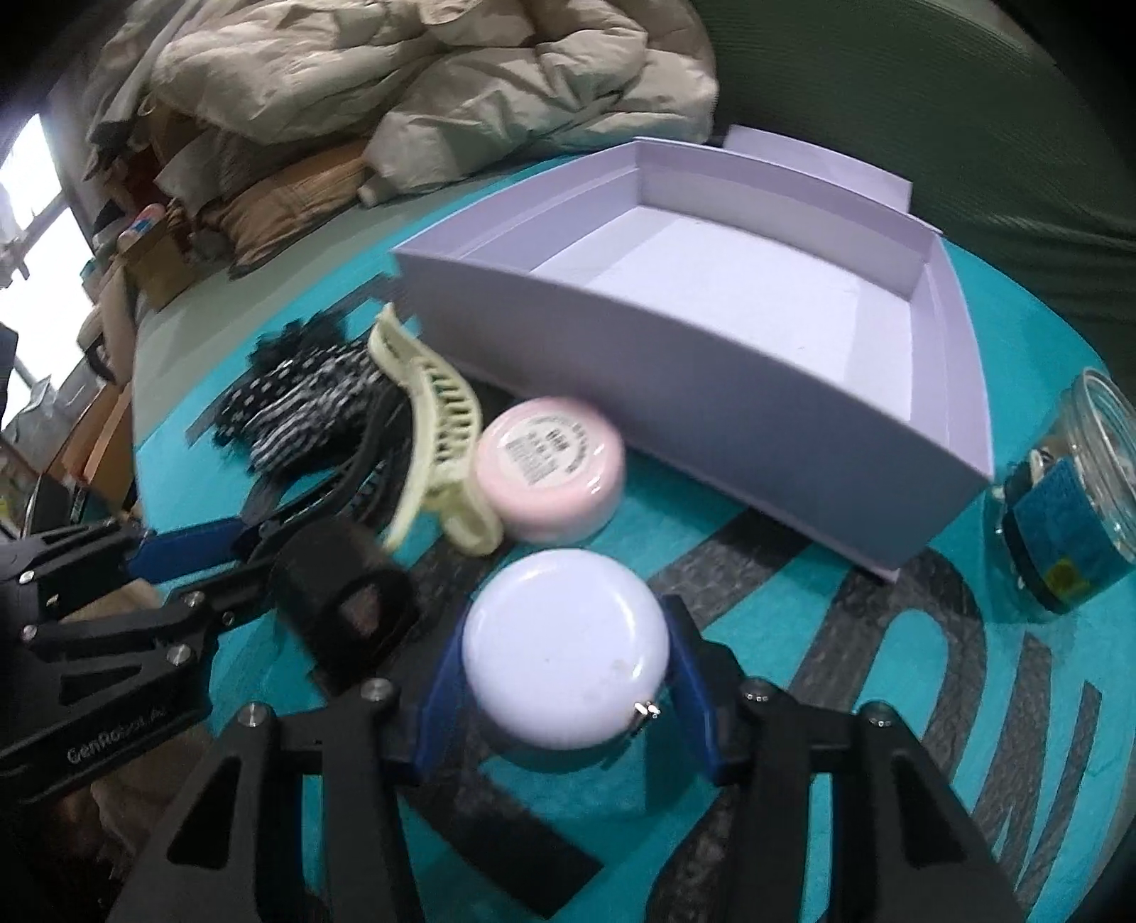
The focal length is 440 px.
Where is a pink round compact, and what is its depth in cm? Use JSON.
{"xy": [550, 463], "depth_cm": 13.5}
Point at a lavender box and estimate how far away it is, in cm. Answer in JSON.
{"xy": [767, 328], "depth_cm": 18.8}
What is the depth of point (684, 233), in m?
0.25
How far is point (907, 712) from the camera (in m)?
0.10
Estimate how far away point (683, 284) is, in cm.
21.2
